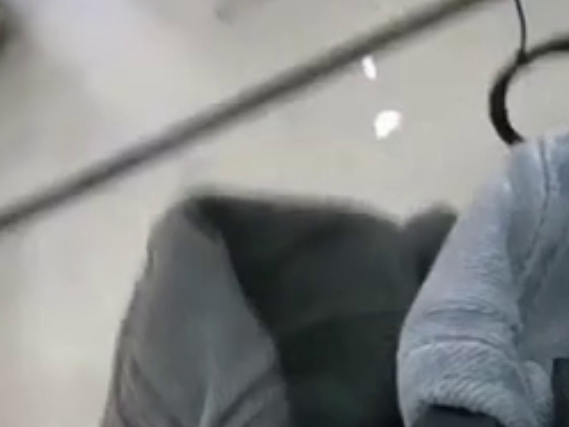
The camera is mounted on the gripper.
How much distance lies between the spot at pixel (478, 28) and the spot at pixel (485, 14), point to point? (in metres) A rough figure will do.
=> 0.04 metres
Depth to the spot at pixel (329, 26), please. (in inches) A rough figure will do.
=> 77 inches
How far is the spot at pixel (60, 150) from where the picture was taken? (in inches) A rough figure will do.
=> 91 inches
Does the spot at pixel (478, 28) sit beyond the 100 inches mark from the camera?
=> No
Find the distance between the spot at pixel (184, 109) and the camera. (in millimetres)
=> 2111 millimetres
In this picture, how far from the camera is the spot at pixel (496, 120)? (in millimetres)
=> 1281 millimetres
